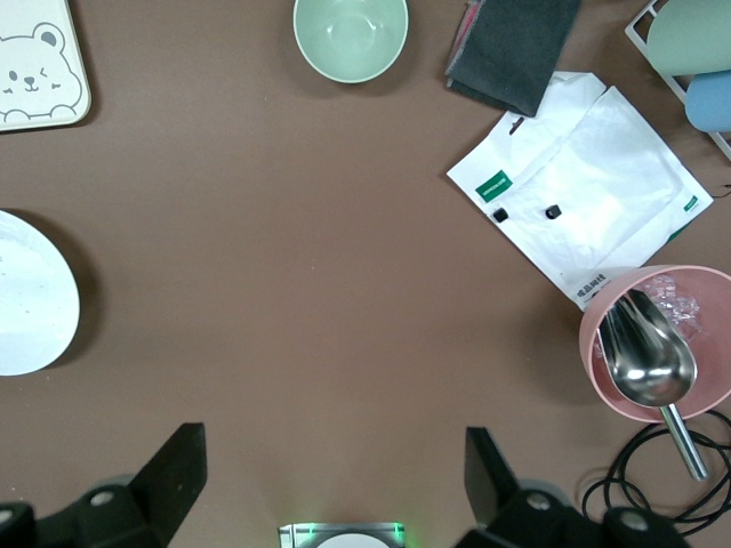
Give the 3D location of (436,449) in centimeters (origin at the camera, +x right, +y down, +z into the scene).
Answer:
(10.1, 25.7, 65.3)

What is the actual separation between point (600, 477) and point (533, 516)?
69.8 centimetres

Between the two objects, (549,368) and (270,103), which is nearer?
(270,103)

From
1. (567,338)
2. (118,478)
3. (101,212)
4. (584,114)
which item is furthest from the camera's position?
(118,478)

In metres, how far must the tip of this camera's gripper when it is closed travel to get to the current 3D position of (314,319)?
0.439

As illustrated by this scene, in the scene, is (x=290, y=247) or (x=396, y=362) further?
(x=396, y=362)

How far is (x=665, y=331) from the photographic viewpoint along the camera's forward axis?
0.527 m

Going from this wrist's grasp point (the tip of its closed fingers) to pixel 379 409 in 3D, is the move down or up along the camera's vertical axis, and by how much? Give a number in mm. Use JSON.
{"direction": "down", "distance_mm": 132}

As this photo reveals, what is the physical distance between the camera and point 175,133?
536 millimetres

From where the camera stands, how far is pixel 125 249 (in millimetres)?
573

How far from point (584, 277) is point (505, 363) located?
6.14 inches

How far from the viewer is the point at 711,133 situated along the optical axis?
535 millimetres

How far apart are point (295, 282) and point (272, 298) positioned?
39mm

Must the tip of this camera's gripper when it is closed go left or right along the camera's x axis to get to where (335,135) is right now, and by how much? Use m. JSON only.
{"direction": "left", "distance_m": 0.030}

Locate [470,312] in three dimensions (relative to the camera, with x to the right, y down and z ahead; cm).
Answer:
(13.7, 4.9, 59.7)

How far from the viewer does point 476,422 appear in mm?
641

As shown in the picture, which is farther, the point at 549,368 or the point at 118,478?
the point at 118,478

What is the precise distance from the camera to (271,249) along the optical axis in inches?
22.58

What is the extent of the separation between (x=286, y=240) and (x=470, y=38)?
0.319 m

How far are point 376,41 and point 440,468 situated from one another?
588 mm

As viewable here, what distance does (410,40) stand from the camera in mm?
510

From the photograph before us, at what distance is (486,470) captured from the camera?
12.1 cm

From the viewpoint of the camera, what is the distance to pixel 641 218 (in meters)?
0.555

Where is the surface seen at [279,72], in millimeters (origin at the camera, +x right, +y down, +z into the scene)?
(-105, -240, 518)

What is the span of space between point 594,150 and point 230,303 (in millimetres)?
502

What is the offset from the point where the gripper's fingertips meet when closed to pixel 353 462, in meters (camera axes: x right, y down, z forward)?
(-0.012, 0.220, 0.494)

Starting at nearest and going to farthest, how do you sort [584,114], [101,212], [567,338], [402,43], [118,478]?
1. [402,43]
2. [584,114]
3. [101,212]
4. [567,338]
5. [118,478]
